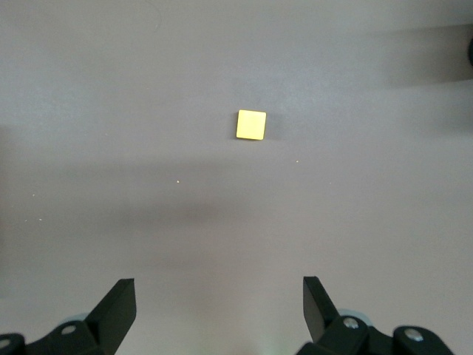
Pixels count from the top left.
**Quick one: depth of the yellow block?**
Roughly 52.3 cm.

**To pick up the yellow block, how wide is it across?**
roughly 4.9 cm

